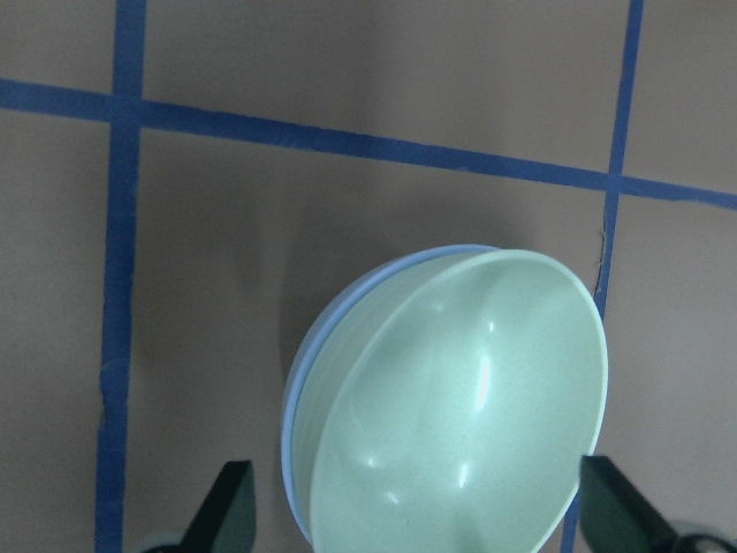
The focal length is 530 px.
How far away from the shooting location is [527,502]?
0.231 m

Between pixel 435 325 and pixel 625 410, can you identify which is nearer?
pixel 435 325

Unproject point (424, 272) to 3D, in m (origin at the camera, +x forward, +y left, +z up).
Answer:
(0.182, -0.018, 0.002)

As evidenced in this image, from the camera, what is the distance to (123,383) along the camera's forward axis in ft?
0.677

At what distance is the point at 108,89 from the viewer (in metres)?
0.191

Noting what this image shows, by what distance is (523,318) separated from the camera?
0.232 meters

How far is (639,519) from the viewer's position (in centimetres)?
11.2

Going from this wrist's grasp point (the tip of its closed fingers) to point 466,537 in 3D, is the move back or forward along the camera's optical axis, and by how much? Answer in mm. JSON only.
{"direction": "forward", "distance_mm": 67}

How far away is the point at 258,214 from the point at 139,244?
1.82 inches

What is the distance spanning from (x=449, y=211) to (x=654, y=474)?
0.227 m

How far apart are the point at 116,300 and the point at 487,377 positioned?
162 mm

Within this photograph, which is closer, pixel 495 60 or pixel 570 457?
pixel 570 457

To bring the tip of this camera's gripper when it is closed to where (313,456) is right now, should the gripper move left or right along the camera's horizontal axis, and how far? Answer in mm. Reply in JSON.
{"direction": "left", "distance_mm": 30}

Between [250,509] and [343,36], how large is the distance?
0.182 metres

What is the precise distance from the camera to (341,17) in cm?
22.0

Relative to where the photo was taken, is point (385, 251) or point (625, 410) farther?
point (625, 410)

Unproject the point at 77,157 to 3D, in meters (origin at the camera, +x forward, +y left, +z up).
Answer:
(0.190, 0.105, 0.043)

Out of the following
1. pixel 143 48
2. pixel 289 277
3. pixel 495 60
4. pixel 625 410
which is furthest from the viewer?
pixel 625 410

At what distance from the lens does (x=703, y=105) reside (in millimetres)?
310

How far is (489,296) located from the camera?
230 mm

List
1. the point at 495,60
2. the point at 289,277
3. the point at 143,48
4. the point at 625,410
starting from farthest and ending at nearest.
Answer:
the point at 625,410 > the point at 495,60 > the point at 289,277 > the point at 143,48

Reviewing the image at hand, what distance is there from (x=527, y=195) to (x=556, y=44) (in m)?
0.075

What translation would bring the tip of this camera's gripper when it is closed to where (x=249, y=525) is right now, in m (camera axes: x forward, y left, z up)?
(-0.021, 0.044, -0.007)

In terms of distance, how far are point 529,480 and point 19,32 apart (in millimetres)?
261

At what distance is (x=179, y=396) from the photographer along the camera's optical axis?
215 millimetres

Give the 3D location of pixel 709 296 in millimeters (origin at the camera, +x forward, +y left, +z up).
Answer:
(335, -213, -11)

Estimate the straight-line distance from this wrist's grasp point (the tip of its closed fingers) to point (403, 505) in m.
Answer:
0.085
